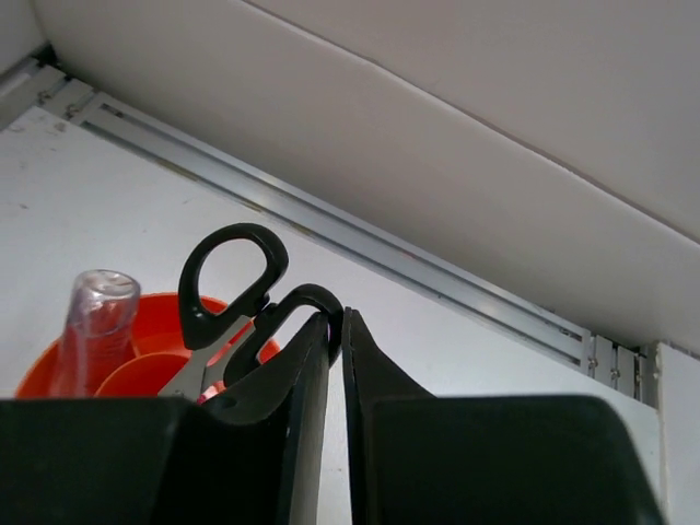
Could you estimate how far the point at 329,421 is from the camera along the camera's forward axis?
35.4 cm

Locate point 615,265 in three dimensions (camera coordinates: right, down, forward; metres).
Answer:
(0.256, 0.000, 0.417)

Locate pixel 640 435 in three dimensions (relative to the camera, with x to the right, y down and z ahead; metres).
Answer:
(0.021, 0.013, 0.032)

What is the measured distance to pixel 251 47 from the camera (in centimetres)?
35.7

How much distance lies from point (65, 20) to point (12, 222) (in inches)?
8.00

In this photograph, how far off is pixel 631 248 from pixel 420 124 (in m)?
0.227

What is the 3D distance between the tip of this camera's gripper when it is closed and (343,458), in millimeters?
236

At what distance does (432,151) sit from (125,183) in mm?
280

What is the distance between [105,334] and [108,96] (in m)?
0.330

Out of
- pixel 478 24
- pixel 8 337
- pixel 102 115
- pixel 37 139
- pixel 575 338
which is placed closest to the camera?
pixel 478 24

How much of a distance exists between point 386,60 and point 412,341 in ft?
0.791

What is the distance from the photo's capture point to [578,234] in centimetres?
40.2

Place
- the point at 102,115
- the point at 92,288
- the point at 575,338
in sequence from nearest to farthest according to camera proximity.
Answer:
the point at 92,288 < the point at 102,115 < the point at 575,338

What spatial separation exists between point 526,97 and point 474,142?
0.057 m

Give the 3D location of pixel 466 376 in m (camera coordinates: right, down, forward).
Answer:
(0.108, 0.105, 0.408)

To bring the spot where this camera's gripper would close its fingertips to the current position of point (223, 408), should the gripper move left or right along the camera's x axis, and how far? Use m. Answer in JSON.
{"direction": "left", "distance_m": 0.017}

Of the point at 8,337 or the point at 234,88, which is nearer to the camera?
the point at 8,337

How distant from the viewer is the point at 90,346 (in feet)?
0.743

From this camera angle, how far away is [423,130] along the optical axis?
0.367 meters

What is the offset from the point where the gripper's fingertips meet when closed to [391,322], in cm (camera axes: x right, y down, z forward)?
(4.1, 3.3, 25.5)

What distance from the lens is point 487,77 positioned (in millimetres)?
311

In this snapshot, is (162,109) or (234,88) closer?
(234,88)

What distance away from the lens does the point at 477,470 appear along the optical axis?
0.032 meters

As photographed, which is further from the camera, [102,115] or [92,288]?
[102,115]

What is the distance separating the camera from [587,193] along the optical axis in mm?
362

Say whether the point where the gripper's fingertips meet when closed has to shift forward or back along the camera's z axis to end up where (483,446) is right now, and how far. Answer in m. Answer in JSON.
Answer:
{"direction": "back", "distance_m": 0.118}

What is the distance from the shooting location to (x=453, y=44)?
29.8 centimetres
